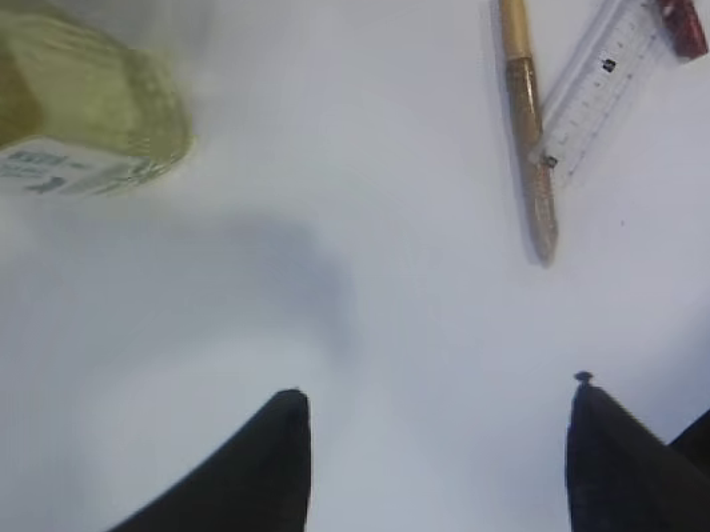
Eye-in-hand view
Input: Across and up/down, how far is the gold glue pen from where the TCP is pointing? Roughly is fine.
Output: right by 42 millimetres / up by 27 millimetres
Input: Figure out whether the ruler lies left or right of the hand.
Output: right
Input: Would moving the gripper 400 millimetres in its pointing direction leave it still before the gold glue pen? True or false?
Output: false
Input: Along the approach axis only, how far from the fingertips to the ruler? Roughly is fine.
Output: approximately 227 millimetres
